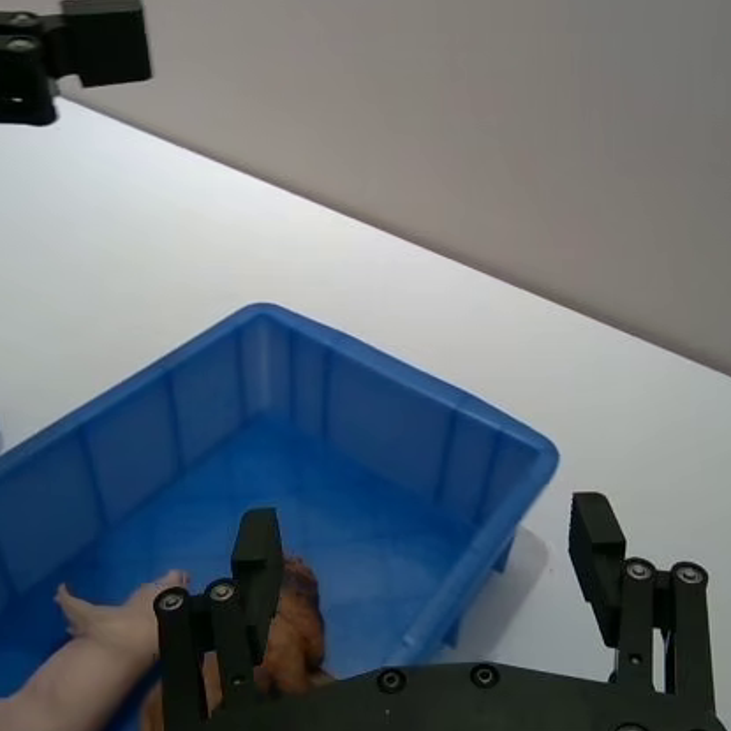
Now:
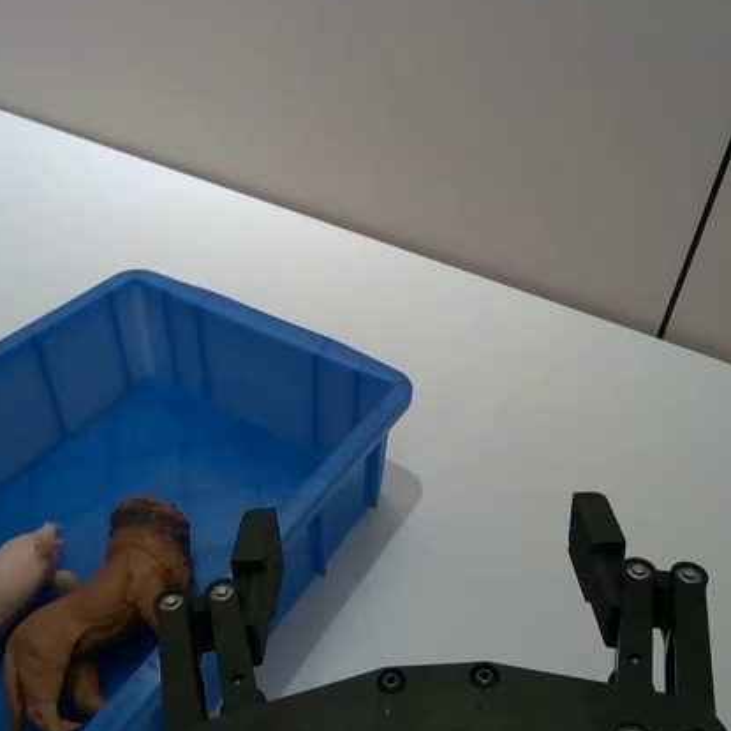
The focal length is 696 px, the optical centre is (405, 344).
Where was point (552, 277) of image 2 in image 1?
[671, 326]
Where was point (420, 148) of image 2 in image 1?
[541, 184]
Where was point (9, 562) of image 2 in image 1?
[141, 614]
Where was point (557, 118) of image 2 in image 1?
[698, 164]
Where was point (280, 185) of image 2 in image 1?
[386, 209]
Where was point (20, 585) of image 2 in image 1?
[152, 642]
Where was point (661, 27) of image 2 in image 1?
out of view
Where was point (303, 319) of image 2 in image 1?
[414, 355]
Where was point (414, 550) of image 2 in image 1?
[545, 625]
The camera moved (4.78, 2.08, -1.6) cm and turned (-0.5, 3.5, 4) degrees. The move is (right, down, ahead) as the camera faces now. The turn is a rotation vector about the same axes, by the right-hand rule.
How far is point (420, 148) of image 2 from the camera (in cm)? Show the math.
Match in image 1: (541, 184)
Lens distortion: small
Corrected for the turn = (541, 184) rotated by (0.5, -3.5, -4) degrees = (486, 172)
Shift in x = 486 - 420 = 66 px
Pixels from centre = 486 - 405 = 81 px
Depth = (focal length * move right - pixels from centre * move ahead) / shift = (696 * 4.78 - 81 * (-1.6)) / 66 = (3326.88 - (-129.6)) / 66 = 3456.48 / 66 = 52.4 cm
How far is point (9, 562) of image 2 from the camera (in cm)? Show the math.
Match in image 1: (141, 614)
Lens distortion: small
Corrected for the turn = (141, 614) rotated by (0.5, -3.5, -4) degrees = (112, 633)
Shift in x = 112 - 9 = 103 px
Pixels from centre = 112 - 405 = -293 px
Depth = (focal length * move right - pixels from centre * move ahead) / shift = (696 * 4.78 - (-293) * (-1.6)) / 103 = (3326.88 - 468.8) / 103 = 2858.08 / 103 = 27.7 cm
